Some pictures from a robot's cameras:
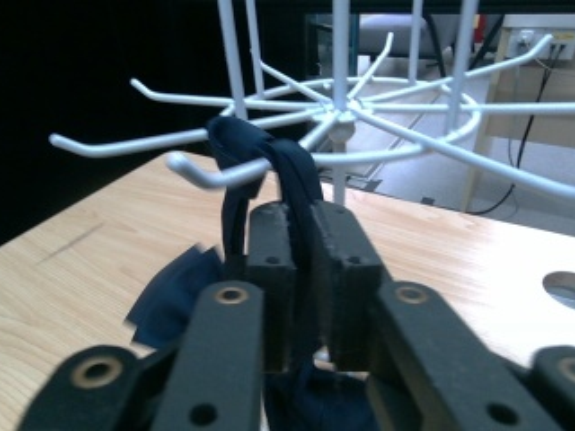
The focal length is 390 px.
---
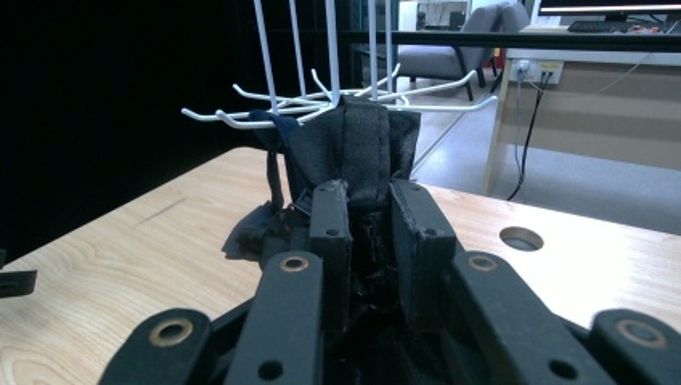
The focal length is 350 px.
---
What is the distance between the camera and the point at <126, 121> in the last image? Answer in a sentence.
The point at <126, 121> in the last image sits about 111.2 centimetres away.
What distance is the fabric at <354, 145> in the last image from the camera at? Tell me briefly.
About 10.9 centimetres from the camera.
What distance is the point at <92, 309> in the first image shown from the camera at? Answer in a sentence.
I'd say 34.5 centimetres.
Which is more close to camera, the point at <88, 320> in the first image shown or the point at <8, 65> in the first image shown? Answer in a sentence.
That would be the point at <88, 320> in the first image shown.
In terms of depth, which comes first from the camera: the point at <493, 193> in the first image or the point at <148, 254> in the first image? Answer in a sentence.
The point at <148, 254> in the first image is closest.
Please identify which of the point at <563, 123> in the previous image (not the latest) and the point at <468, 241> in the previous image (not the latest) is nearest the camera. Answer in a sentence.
The point at <468, 241> in the previous image (not the latest) is closer to the camera.
